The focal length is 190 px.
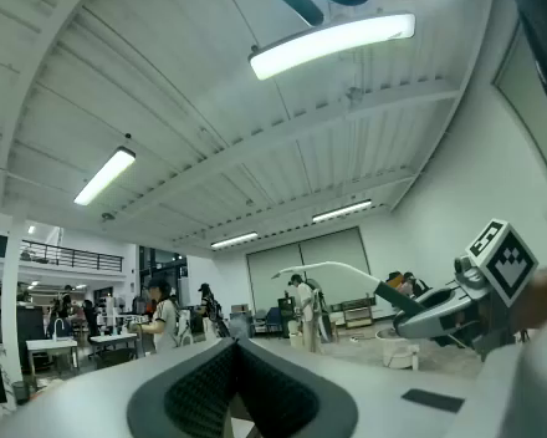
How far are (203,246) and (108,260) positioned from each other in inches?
141.21

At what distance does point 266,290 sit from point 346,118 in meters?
4.62

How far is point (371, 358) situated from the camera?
2274 millimetres

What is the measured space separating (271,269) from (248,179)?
3268 millimetres

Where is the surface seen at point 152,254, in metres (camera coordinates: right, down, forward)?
(-3.906, 1.084, 5.192)

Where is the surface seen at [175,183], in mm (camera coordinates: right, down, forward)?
(-1250, -497, 2241)

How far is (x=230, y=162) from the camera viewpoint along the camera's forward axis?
207.2cm

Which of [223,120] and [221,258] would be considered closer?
[223,120]

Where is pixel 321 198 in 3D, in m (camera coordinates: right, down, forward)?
(0.923, -0.401, 3.687)

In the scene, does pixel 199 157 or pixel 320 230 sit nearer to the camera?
pixel 199 157

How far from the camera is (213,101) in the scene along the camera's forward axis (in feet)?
4.99

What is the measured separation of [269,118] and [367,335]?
13.910 ft

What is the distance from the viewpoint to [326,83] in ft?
5.32

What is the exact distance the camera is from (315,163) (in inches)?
111.09

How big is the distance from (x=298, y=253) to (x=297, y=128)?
3981mm

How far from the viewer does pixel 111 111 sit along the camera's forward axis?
1.19 metres

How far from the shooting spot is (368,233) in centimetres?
515.7

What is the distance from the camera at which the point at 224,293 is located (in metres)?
5.13

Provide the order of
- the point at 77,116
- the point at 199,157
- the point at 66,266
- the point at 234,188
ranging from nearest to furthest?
the point at 77,116 → the point at 199,157 → the point at 234,188 → the point at 66,266

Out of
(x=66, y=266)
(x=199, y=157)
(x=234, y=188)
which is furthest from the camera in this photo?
(x=66, y=266)

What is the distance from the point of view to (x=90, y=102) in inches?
39.89

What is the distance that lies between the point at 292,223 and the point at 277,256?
3.679ft

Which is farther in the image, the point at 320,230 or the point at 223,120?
the point at 320,230
